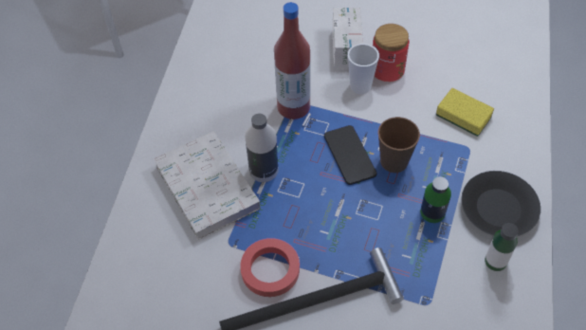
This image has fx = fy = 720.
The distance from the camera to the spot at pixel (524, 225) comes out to 1.4 m.
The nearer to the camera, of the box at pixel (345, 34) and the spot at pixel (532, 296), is the spot at pixel (532, 296).
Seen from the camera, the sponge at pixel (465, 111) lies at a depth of 1.6 m.
